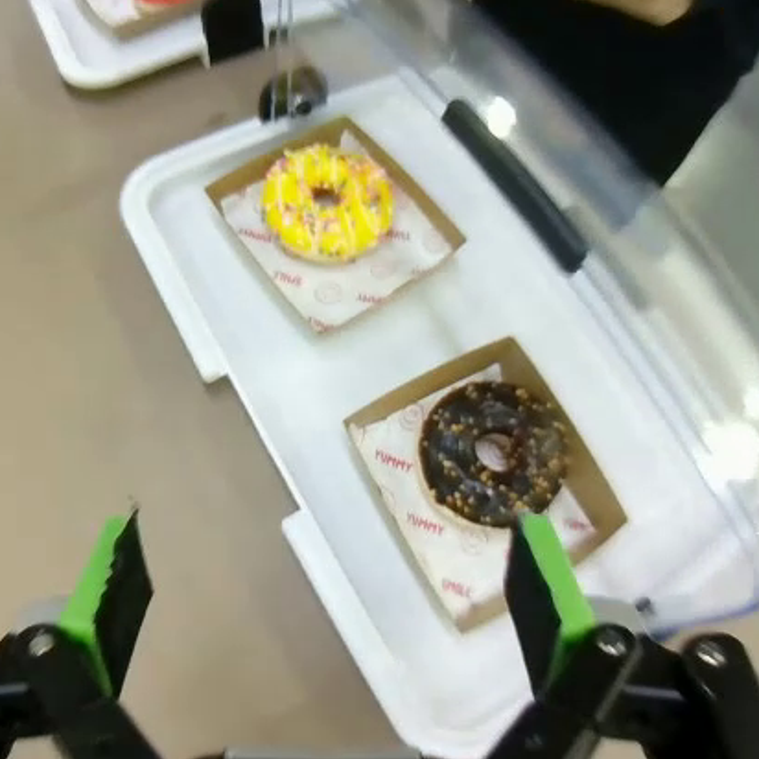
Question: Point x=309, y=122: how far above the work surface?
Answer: 2.1 centimetres

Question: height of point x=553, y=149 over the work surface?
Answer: 18.8 centimetres

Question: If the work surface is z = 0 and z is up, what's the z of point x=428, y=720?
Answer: 2.4 centimetres

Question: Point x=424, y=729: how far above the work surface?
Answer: 2.5 centimetres

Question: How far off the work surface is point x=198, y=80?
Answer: 0.0 centimetres

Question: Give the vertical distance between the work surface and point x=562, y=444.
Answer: 3.5 centimetres

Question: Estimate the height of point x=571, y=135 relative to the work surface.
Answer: 18.3 centimetres

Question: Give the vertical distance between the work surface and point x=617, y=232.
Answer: 18.7 centimetres

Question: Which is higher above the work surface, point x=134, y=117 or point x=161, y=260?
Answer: point x=161, y=260

